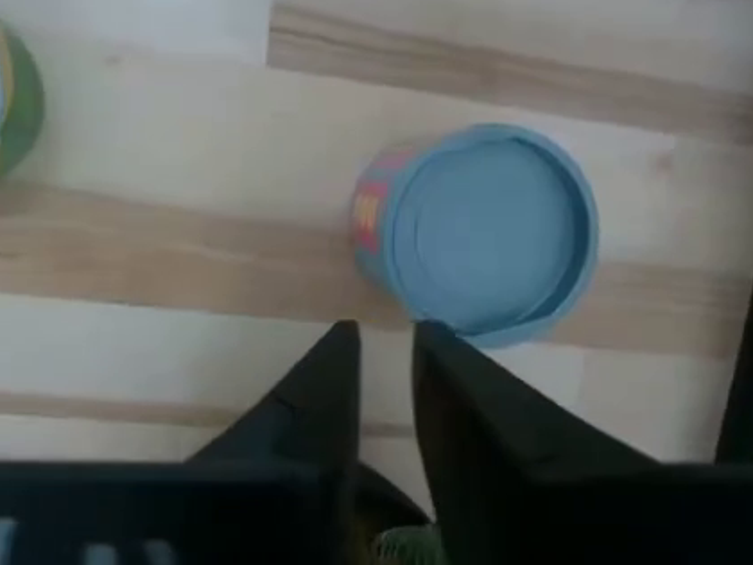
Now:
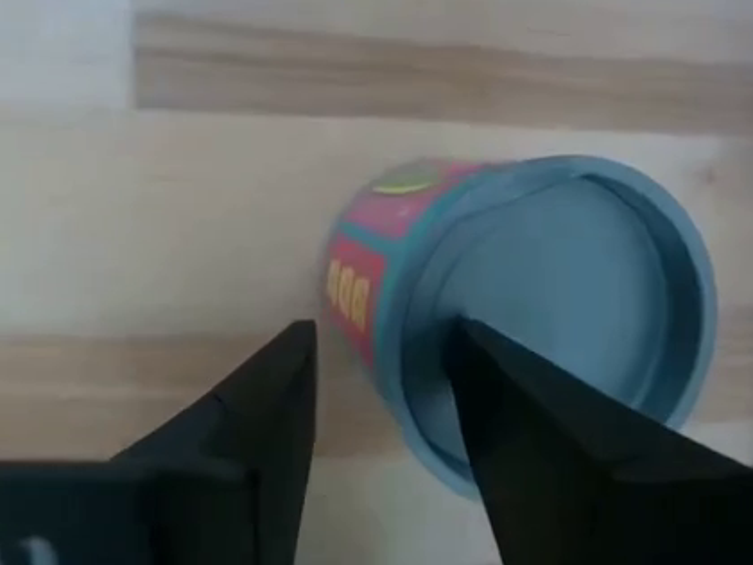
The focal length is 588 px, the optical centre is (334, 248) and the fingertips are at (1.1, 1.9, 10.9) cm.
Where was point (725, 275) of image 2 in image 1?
[674, 241]
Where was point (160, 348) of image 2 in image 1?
[251, 227]
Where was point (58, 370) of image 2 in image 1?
[187, 233]
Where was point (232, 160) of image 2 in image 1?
[319, 108]
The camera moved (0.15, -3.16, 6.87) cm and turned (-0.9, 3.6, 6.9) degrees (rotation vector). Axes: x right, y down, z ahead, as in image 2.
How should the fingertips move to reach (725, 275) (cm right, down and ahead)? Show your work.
Same point in image 1: (674, 241)
Lens distortion: small
Without the rotation = (674, 241) rotated by (0.9, -3.6, -6.9) degrees = (623, 195)
Disparity in x = 623 - 725 = -102 px
Pixels from centre = 623 - 334 = 289 px
Depth = (focal length * move right - pixels from centre * move ahead) / disparity = (588 * 0.15 - 289 * 6.87) / (-102) = (88.2 - 1985.43) / (-102) = -1897.23 / (-102) = 18.6 cm
Right of the camera = (x - centre x) * depth / focal length = (725 - 334) * 18.6 / 588 = 12.4 cm
Down from the camera = (y - centre y) * depth / focal length = (275 - 248) * 18.6 / 588 = 0.9 cm
From the fingertips = (right, down, depth) - fingertips = (12.4, 0.9, 18.6) - (1.1, 1.9, 10.9) = (11.3, -1.0, 7.7) cm
Between the fingers? no
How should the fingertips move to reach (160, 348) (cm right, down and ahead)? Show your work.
Same point in image 1: (251, 227)
Lens distortion: small
Without the rotation = (251, 227) rotated by (0.9, -3.6, -6.9) degrees = (210, 230)
Disparity in y = 230 - 348 = -118 px
Pixels from centre = 230 - 248 = -18 px
Depth = (focal length * move down - pixels from centre * move ahead) / disparity = (588 * (-3.16) - (-18) * 6.87) / (-118) = (-1858.08 - (-123.66)) / (-118) = -1734.42 / (-118) = 14.7 cm
Right of the camera = (x - centre x) * depth / focal length = (160 - 334) * 14.7 / 588 = -4.3 cm
Down from the camera = (y - centre y) * depth / focal length = (348 - 248) * 14.7 / 588 = 2.5 cm
From the fingertips = (right, down, depth) - fingertips = (-4.3, 2.5, 14.7) - (1.1, 1.9, 10.9) = (-5.4, 0.6, 3.8) cm
Between the fingers? no
